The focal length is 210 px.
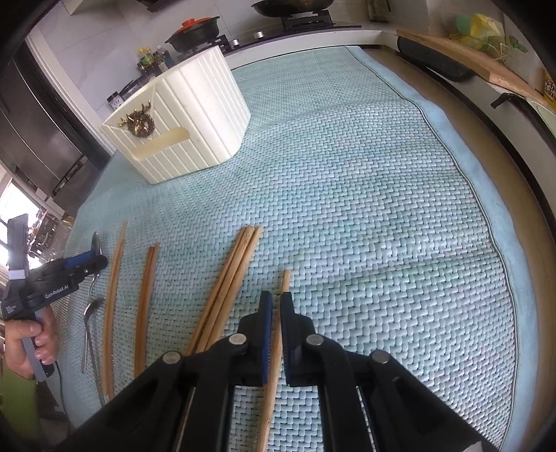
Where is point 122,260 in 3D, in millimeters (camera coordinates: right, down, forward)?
(-194, 25, 220)

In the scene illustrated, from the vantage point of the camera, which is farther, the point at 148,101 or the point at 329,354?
the point at 148,101

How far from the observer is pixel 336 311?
0.128 metres

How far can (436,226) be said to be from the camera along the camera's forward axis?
12.9cm

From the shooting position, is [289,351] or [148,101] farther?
[148,101]

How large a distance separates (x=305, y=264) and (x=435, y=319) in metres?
0.101

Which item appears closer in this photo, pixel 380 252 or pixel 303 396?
pixel 303 396

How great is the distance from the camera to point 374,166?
17.3 centimetres

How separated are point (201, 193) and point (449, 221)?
24.2 centimetres

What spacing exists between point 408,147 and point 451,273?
0.132m

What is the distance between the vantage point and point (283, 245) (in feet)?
0.536

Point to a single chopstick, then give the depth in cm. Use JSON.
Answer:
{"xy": [284, 282], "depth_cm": 14.7}

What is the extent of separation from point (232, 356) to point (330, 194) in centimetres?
14.7

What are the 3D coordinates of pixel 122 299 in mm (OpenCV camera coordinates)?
(-172, 66, 189)

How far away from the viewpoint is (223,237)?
0.184m

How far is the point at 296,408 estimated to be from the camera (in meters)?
0.104

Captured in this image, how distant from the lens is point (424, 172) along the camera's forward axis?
0.153 meters

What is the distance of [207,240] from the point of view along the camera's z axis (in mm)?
188

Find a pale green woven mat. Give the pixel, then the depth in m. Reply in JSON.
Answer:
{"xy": [365, 209], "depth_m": 0.156}
